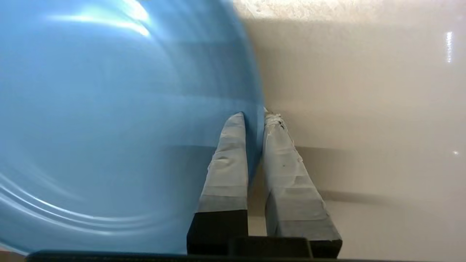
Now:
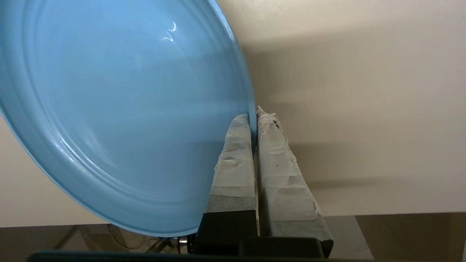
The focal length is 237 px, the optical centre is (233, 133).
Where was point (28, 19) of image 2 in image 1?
out of view
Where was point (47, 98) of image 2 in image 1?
out of view
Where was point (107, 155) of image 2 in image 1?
[46, 185]
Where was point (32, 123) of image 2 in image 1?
out of view
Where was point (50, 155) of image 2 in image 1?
out of view
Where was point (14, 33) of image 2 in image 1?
out of view
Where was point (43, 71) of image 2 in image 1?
out of view
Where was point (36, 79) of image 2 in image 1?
out of view
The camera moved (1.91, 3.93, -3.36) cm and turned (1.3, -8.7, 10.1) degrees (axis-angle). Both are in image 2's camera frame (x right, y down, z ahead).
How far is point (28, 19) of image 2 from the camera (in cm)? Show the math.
Match in image 1: out of view, so can't triangulate
Depth by eye ≈ 16.5 cm
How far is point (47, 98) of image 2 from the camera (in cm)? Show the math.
Match in image 1: out of view, so can't triangulate
Depth by eye ≈ 19.1 cm
